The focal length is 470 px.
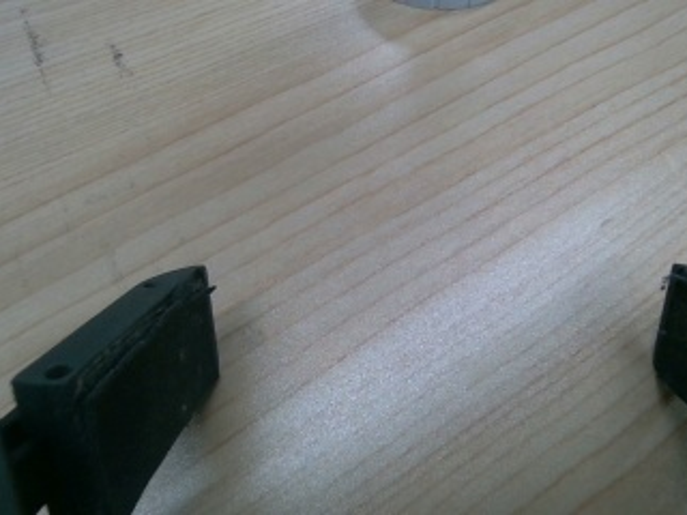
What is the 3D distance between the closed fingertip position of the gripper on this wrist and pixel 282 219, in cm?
3.8

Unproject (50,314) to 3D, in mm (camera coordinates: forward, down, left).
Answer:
(108, 13, 64)

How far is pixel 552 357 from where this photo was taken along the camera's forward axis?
93 millimetres

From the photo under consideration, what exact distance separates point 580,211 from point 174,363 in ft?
0.307

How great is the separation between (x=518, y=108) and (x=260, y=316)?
0.087m

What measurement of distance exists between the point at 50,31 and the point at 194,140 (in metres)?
0.070

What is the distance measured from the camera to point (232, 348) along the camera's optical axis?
0.100 m

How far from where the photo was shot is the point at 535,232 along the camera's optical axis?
0.106 metres

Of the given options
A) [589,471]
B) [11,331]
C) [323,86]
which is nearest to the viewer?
[589,471]

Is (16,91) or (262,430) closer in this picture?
(262,430)

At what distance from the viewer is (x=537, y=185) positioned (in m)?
0.112

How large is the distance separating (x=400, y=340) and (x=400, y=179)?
42mm

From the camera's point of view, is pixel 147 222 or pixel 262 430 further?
pixel 147 222

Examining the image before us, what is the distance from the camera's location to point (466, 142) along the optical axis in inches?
4.71

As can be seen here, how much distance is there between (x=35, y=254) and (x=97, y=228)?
15 millimetres

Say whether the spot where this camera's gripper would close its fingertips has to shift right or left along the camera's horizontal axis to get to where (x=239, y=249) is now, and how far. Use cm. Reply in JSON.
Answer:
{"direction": "left", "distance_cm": 4.4}

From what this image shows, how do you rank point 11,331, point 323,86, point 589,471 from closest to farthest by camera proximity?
point 589,471 → point 11,331 → point 323,86

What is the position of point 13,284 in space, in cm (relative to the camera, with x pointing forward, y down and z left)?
(11.2, 0.6, 7.4)

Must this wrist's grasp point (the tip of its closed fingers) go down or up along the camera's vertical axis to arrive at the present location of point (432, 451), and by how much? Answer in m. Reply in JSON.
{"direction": "down", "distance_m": 0.029}

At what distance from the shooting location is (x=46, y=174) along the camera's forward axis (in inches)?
4.98

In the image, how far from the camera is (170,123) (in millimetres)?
131

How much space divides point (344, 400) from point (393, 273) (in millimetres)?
30

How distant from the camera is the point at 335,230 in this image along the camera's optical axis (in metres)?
0.111

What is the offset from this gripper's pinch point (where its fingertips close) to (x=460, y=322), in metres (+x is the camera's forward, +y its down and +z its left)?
(-0.014, 0.006, -0.005)

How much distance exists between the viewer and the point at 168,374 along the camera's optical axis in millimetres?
74

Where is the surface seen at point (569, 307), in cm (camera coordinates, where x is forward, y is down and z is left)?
(9.7, 1.1, -4.9)
